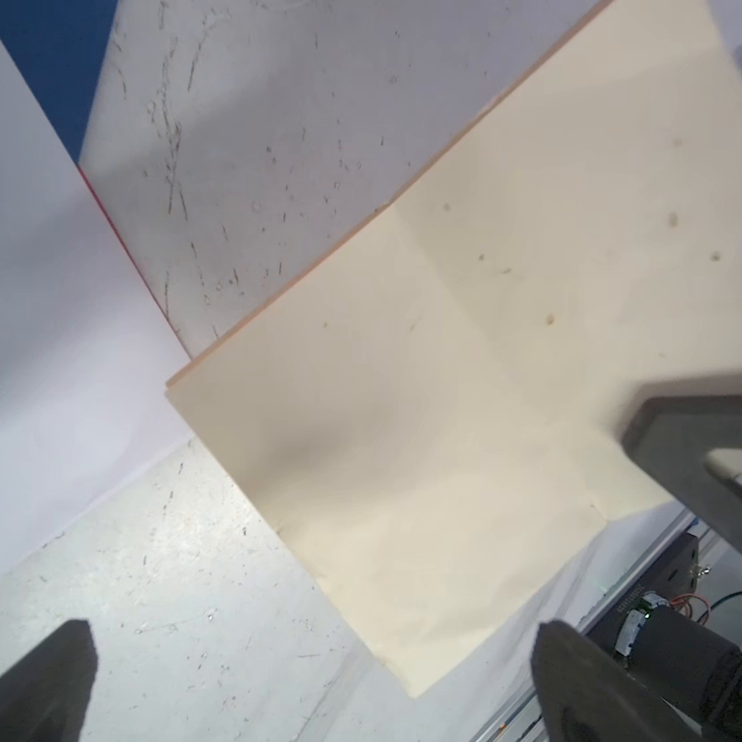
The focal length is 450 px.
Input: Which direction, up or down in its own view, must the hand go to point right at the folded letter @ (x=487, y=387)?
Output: Move the hand up.
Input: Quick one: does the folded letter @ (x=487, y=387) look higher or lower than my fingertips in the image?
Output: The folded letter @ (x=487, y=387) is higher in the image.
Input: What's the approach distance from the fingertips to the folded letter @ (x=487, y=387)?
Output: 0.045 m in the pointing direction.
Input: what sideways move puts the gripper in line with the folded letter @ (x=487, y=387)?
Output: My estimate is 0.045 m right.
